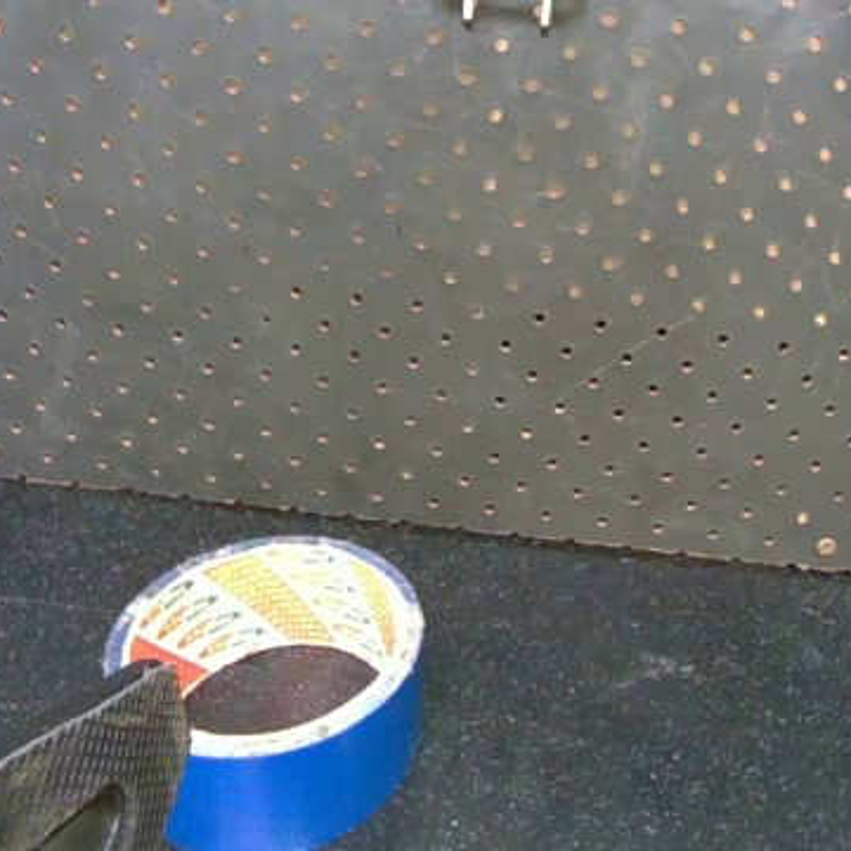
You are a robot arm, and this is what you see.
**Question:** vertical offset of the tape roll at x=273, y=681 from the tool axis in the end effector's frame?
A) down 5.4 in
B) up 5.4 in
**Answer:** A

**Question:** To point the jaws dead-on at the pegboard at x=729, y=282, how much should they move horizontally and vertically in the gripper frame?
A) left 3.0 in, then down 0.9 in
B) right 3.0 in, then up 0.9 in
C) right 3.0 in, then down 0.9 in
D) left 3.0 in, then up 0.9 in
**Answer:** C

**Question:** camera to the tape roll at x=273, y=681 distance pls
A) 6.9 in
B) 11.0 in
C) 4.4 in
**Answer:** B

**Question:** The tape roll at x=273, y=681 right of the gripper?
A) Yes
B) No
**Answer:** B

